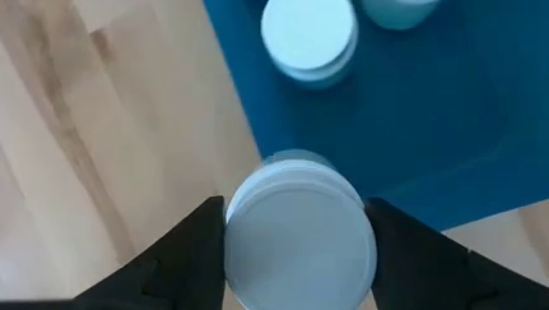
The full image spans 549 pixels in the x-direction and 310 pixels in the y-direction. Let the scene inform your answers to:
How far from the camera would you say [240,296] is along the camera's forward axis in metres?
0.10

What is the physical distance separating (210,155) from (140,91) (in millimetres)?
59

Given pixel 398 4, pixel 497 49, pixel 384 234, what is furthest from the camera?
pixel 497 49

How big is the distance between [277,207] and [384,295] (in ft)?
0.10

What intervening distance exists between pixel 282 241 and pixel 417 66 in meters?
0.17

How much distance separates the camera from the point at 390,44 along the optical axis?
0.756ft

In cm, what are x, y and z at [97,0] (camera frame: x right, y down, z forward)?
(-11.1, -9.7, 25.0)

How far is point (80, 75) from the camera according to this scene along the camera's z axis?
0.26 meters

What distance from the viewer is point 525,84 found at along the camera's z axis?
0.704ft

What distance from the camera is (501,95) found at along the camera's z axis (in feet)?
0.74

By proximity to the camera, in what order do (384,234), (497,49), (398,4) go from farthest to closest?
1. (497,49)
2. (398,4)
3. (384,234)

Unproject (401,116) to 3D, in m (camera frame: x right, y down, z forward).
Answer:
(0.071, -0.022, 0.232)

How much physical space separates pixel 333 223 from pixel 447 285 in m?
0.04

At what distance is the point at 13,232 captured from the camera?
27.0cm

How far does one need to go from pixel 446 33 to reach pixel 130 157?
0.650 ft

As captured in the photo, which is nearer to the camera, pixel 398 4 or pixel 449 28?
pixel 398 4

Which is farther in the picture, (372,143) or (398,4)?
(372,143)

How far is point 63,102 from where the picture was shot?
0.845ft

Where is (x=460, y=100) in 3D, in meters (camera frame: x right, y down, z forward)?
(0.101, -0.030, 0.227)

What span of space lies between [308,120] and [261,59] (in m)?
0.04

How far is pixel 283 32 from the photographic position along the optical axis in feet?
0.54

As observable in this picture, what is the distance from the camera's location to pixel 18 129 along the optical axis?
263 millimetres

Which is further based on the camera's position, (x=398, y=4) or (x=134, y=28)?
(x=134, y=28)
